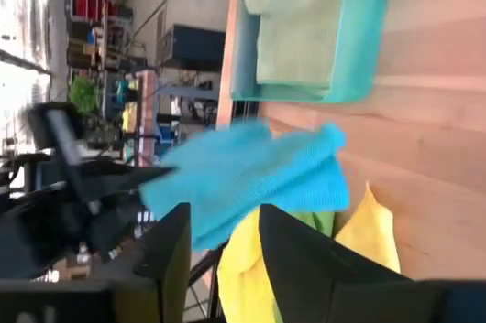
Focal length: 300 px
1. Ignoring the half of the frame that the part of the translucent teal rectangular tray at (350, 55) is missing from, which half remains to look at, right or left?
Right
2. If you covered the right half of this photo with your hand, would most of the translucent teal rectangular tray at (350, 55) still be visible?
No
